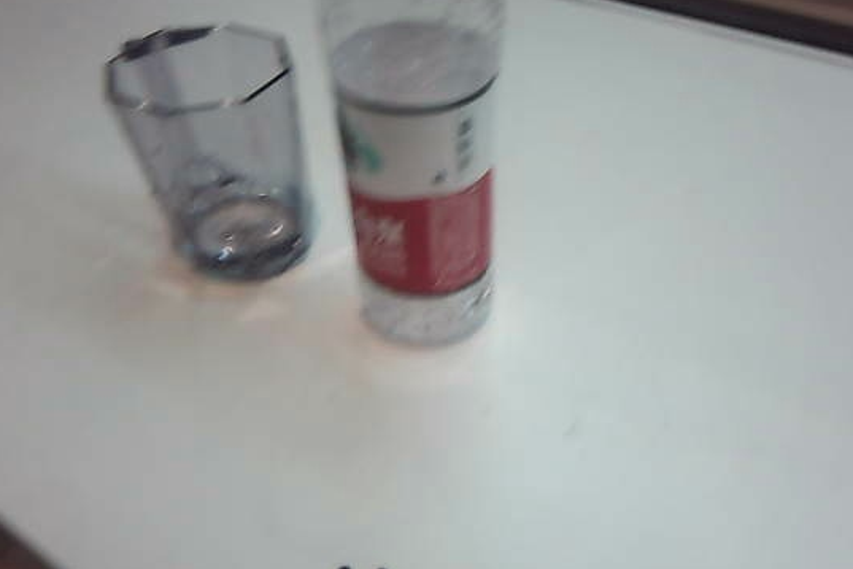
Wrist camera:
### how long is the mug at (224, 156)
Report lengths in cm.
around 11.6 centimeters

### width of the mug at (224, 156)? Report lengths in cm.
around 7.0 centimeters

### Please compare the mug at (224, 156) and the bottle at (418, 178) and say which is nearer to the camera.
the bottle

